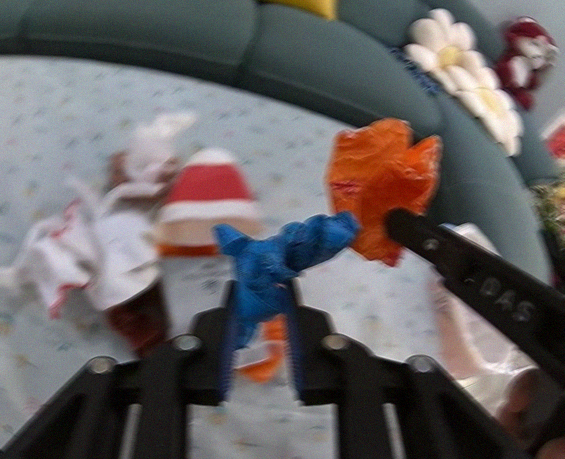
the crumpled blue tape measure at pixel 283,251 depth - 12.9 centimetres
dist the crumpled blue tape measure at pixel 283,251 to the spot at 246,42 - 71.7 centimetres
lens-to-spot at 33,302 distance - 16.7 centimetres
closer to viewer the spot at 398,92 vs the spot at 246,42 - The spot at 246,42
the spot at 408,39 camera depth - 104.5 centimetres
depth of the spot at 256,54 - 65.0 centimetres
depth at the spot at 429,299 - 35.1 centimetres
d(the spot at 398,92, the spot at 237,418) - 93.5 centimetres
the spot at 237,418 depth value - 20.0 centimetres
